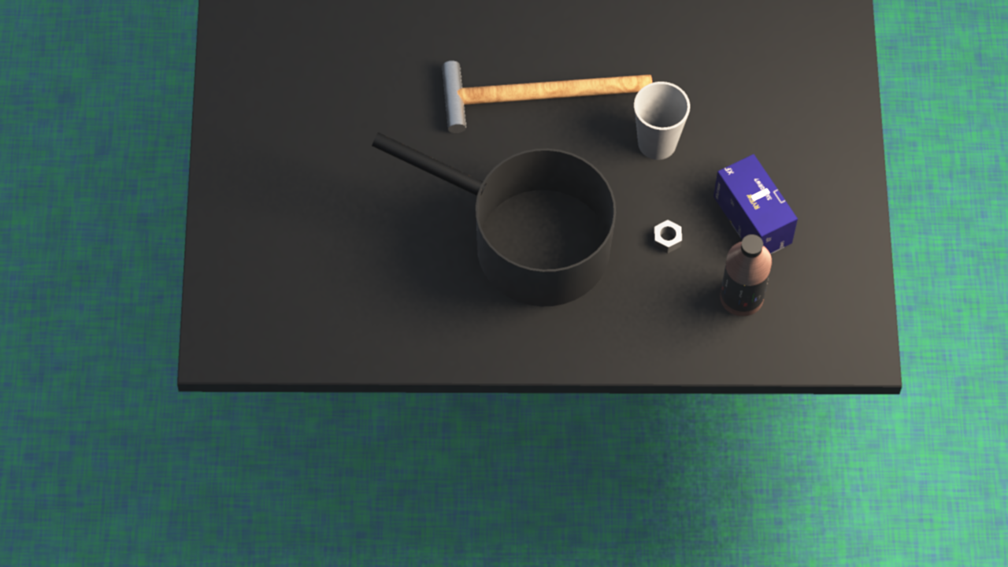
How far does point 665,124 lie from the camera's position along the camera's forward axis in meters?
4.140

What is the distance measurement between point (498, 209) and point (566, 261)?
13.0 centimetres

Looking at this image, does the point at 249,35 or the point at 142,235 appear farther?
the point at 142,235

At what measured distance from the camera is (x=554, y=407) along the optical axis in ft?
15.114

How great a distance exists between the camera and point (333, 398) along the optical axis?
4.608m

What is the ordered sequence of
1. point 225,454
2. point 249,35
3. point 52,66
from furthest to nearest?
point 52,66 → point 225,454 → point 249,35

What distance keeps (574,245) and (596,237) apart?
0.035m

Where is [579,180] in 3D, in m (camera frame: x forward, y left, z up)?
(4.047, -0.109, 0.150)

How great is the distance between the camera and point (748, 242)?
3884 millimetres

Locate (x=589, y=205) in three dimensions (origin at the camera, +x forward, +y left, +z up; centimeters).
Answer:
(408.2, -12.5, 11.4)

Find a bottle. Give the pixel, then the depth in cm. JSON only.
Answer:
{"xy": [746, 276], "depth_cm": 390.9}

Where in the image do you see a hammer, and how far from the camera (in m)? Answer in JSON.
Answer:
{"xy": [525, 91], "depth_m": 4.152}

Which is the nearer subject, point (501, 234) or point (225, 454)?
point (501, 234)

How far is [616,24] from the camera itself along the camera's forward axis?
423.8 centimetres

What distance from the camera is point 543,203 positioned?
13.411 feet

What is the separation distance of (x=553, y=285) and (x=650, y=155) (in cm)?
29.5

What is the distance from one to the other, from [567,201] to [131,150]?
3.428 feet

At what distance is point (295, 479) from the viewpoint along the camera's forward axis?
4.540 meters

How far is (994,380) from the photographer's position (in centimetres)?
464.2
